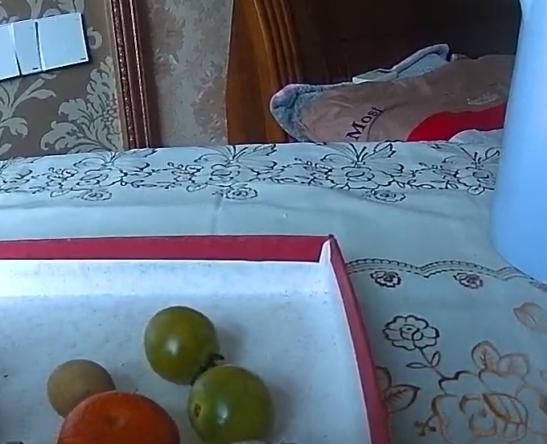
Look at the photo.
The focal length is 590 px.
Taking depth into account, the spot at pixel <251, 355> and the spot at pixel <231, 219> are 168 mm apart.
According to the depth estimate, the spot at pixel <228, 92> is 1264 mm from the camera.
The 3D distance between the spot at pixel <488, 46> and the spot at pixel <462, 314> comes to 1845 mm.
